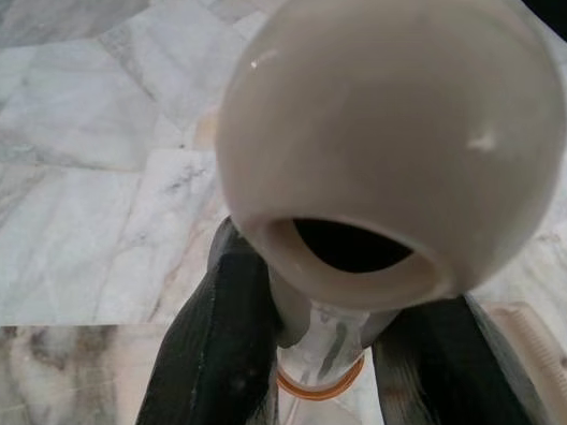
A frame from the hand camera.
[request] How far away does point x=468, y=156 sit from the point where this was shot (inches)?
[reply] approx. 2.5 inches
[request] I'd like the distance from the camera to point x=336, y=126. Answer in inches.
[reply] approx. 2.4 inches
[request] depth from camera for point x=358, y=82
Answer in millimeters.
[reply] approx. 63 millimeters
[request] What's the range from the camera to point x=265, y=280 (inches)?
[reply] approx. 2.7 inches
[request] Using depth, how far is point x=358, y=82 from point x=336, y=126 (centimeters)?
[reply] approx. 0.7 centimeters
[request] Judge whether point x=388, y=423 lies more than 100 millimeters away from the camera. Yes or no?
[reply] no
